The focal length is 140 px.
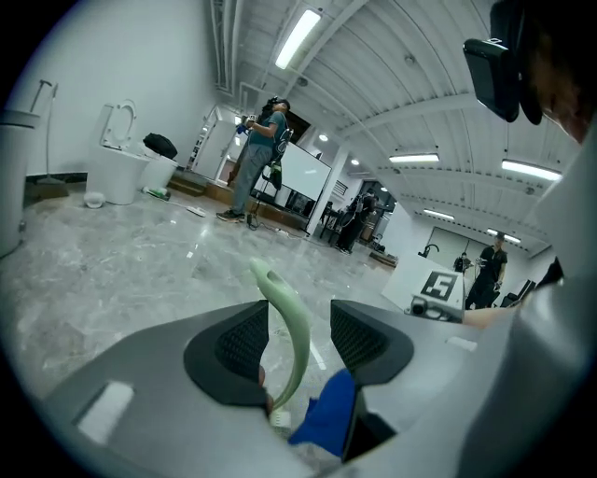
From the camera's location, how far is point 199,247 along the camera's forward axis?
77.0cm

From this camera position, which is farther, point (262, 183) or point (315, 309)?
point (262, 183)

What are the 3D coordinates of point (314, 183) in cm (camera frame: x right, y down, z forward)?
(32.4, -120.0, 313.9)

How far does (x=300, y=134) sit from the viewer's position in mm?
3876

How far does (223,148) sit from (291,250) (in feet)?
15.258

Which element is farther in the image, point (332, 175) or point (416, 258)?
point (332, 175)

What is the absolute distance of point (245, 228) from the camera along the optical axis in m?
1.686

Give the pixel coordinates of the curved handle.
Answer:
[299, 336]

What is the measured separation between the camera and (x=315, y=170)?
9.986 ft

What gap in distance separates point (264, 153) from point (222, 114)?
4.463m

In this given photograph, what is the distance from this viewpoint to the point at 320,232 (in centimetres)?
410.5

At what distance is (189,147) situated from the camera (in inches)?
114.34

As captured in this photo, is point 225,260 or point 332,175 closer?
point 225,260

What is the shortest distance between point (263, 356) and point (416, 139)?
12.961ft

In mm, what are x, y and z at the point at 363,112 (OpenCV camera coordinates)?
(1318, -2592, 2262)

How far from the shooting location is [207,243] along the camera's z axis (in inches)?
34.48

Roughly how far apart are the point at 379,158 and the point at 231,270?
4643 mm

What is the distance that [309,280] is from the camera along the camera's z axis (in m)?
1.037
